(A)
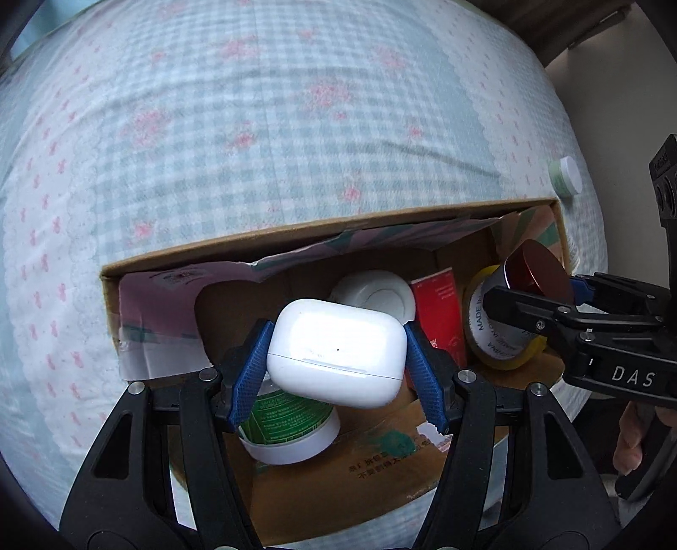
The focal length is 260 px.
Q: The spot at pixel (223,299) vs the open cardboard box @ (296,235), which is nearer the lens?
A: The open cardboard box @ (296,235)
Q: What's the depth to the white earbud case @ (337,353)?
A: Approximately 9.2 cm
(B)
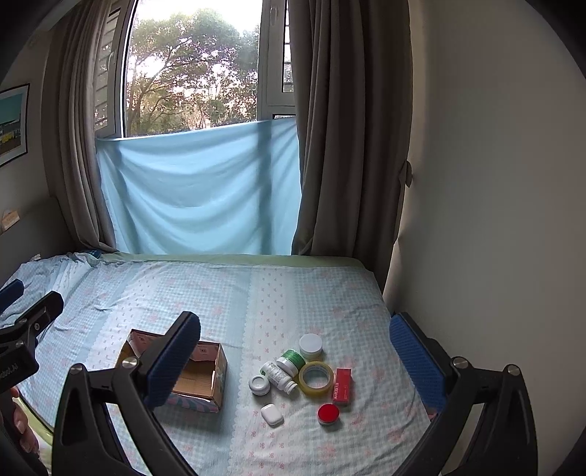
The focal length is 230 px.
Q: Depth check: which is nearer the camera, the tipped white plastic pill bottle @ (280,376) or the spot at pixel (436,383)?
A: The spot at pixel (436,383)
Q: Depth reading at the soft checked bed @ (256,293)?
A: Approximately 84.8 cm
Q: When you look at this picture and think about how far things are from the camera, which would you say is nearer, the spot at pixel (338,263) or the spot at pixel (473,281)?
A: The spot at pixel (473,281)
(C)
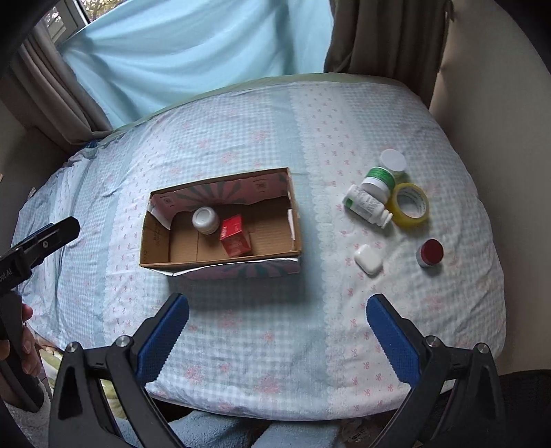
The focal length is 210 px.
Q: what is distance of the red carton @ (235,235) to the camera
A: Approximately 34.9 cm
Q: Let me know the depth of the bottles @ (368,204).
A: Approximately 38.9 cm
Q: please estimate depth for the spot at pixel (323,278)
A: Approximately 39.6 cm
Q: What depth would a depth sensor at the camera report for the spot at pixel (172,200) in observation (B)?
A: Approximately 111.7 cm
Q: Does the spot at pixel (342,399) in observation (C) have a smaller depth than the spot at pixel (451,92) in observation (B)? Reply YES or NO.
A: YES
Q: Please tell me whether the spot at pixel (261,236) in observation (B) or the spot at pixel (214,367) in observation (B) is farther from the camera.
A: The spot at pixel (261,236) in observation (B)
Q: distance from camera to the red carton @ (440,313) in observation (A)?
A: Approximately 18.1 cm
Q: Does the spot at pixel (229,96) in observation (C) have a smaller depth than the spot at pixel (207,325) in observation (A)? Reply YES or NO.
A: NO
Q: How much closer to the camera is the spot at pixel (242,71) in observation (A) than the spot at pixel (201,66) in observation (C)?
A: 53.0 cm
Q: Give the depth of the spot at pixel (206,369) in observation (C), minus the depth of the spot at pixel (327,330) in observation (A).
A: 25.6 cm
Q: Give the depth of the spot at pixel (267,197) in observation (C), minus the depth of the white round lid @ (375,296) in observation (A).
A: 29.3 cm
